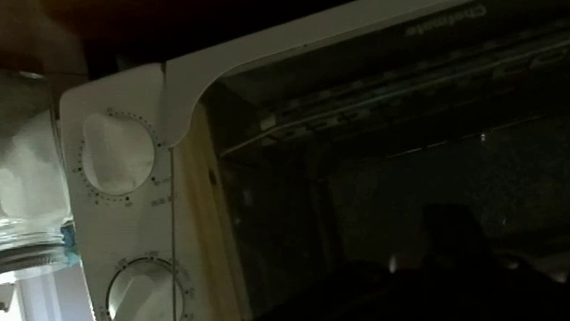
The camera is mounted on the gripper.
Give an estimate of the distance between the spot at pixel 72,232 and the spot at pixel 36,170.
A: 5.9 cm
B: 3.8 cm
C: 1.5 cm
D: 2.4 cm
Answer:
B: 3.8 cm
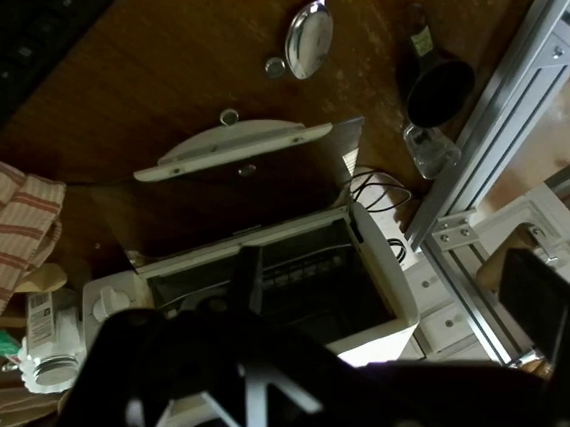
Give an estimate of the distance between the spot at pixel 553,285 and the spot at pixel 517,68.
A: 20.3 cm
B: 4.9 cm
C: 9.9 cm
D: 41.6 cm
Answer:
D: 41.6 cm
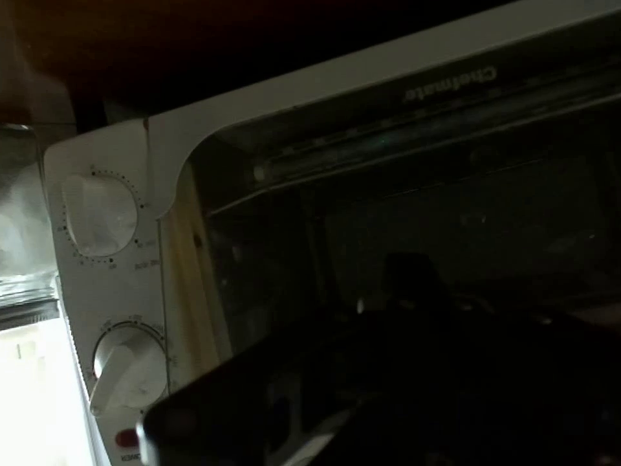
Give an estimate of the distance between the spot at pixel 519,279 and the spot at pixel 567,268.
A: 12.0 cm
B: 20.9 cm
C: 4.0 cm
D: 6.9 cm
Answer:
C: 4.0 cm
